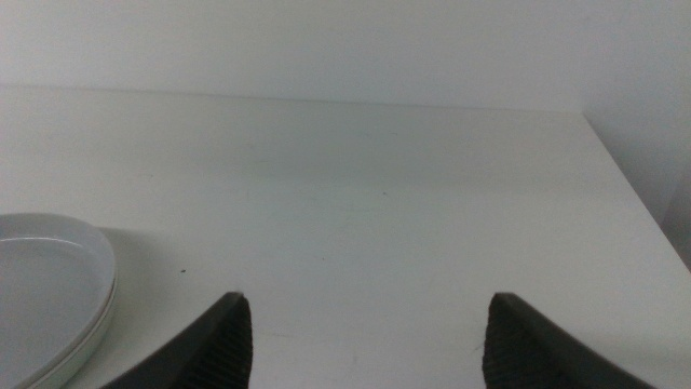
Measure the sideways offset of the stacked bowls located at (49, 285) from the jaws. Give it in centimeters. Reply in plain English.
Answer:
Lining my fingers up with the stacked bowls located at (49, 285) takes a sideways move of 21.1 cm left.
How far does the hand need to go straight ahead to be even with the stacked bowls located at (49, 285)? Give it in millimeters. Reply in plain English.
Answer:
To be level with the stacked bowls located at (49, 285), the gripper must still advance 193 mm.
